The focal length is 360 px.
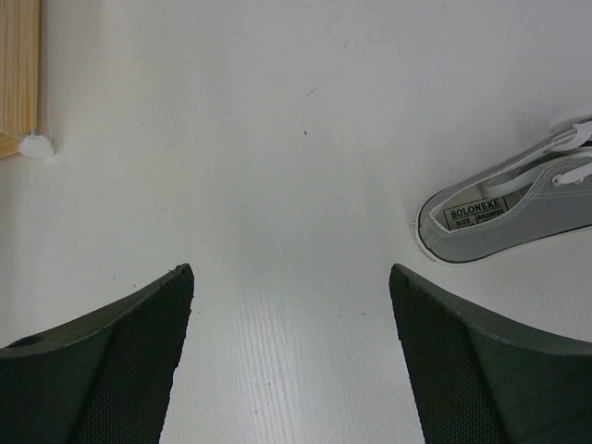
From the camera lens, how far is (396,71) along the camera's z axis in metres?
0.36

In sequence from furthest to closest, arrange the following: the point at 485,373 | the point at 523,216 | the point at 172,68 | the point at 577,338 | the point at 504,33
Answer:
the point at 172,68, the point at 504,33, the point at 577,338, the point at 523,216, the point at 485,373

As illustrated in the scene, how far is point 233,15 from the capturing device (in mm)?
425

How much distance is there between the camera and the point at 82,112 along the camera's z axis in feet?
1.48

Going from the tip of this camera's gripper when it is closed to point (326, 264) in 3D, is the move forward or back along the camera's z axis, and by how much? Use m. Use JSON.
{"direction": "forward", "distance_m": 0.193}

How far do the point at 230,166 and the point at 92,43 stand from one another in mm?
276

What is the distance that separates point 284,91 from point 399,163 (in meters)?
0.15

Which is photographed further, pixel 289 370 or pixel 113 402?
pixel 289 370

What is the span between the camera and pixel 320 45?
390 millimetres

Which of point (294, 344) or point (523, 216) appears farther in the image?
point (294, 344)

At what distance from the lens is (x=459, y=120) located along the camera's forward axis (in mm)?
339

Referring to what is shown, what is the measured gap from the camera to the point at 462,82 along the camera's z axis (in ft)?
1.13

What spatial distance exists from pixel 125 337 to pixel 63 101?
489mm

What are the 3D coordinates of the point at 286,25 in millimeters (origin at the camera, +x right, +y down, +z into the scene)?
(-9, -223, 405)

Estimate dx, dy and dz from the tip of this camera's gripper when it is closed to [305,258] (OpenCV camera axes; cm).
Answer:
(1.3, 1.3, 19.9)

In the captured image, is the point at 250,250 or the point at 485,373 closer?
the point at 485,373

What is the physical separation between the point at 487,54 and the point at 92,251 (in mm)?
463

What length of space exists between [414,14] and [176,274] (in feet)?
1.23

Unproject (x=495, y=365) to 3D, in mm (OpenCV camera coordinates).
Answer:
(40, 28, 71)

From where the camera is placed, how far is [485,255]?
0.29 metres

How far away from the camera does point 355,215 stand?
13.56 inches

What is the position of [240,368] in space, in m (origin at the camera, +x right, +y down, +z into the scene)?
(-0.050, 0.138, 0.342)

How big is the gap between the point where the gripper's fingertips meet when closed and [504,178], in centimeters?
20.1

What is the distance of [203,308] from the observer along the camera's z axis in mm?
363

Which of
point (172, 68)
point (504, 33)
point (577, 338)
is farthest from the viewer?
point (172, 68)

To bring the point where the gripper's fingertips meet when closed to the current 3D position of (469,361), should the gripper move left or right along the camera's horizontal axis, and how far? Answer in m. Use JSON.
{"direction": "right", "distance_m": 0.042}

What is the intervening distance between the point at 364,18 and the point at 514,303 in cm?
31.7
